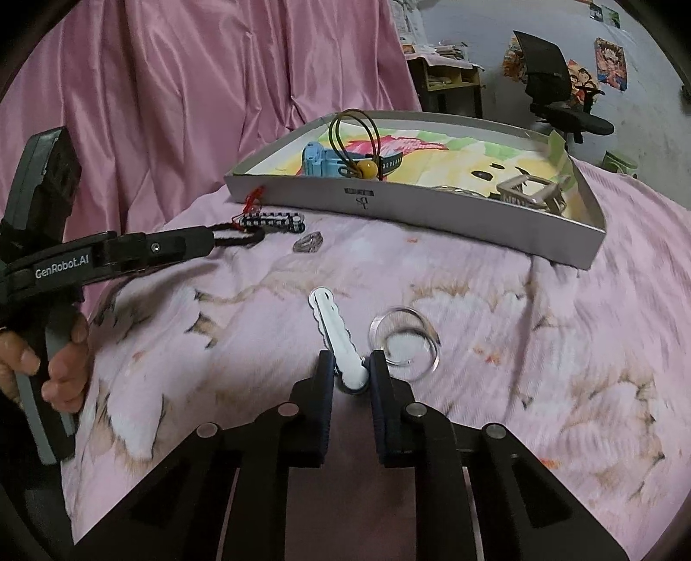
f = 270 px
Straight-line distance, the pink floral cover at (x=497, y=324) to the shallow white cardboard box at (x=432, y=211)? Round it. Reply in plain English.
Best guess: 0.09 m.
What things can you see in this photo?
There is a white wavy-edged clip, a thin ring-shaped item, a shallow grey box with small accessories in it, a pink patterned cloth, a pink curtain, a black chair and a hand holding a black gripper device.
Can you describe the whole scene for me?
A surface covered with a pink patterned cloth holds a few small accessories and a shallow box with more of them inside. Black gripper jaws reach in from the bottom, and a hand holds a black device at the left. Behind are a pink curtain, a black office chair and a wall with pictures on it.
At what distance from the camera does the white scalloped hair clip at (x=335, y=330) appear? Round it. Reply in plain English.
Maybe 0.13 m.
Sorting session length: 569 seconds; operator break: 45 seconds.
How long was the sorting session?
The sorting session was 569 seconds long.
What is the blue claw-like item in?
It is in the shallow grey box.
